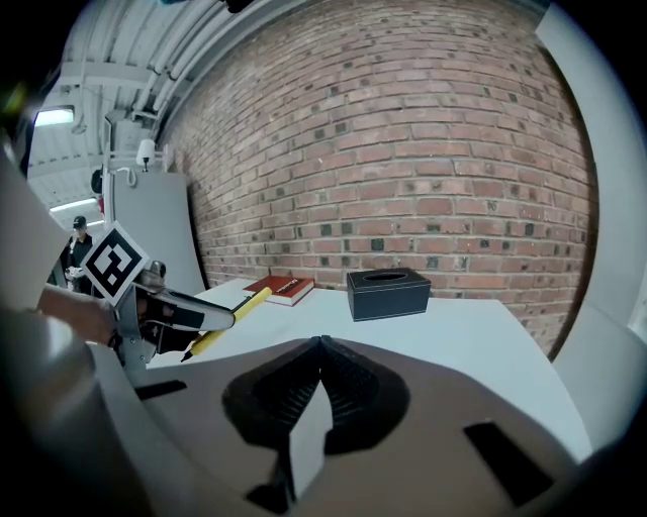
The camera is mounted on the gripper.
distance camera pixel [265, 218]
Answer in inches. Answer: 24.8 in.
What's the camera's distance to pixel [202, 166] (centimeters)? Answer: 74.1 cm.
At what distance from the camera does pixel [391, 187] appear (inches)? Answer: 16.2 in.
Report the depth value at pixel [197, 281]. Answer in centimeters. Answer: 87.6 cm.
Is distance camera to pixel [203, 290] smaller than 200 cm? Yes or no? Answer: Yes.
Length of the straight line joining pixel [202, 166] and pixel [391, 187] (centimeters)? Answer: 111.4 cm.
